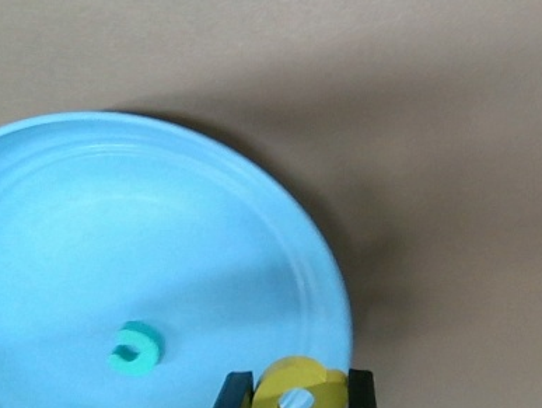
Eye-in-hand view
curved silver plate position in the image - not found
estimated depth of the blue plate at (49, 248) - 250mm
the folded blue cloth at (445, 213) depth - no folded blue cloth in this image
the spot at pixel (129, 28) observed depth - 222mm
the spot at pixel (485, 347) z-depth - 255mm
